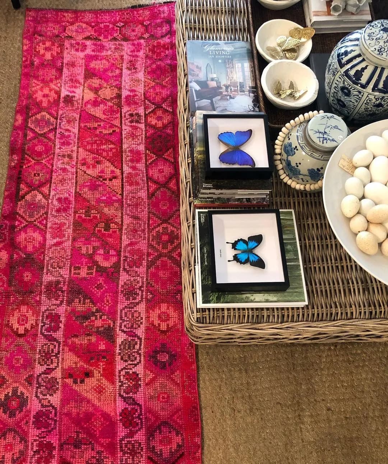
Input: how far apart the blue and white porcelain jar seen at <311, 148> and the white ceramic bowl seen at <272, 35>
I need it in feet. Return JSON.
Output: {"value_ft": 1.5}
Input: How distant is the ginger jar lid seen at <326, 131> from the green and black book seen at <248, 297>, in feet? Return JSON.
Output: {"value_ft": 1.5}
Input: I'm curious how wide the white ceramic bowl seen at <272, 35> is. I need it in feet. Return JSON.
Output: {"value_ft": 0.6}
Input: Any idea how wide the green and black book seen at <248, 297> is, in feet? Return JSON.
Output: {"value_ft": 0.9}
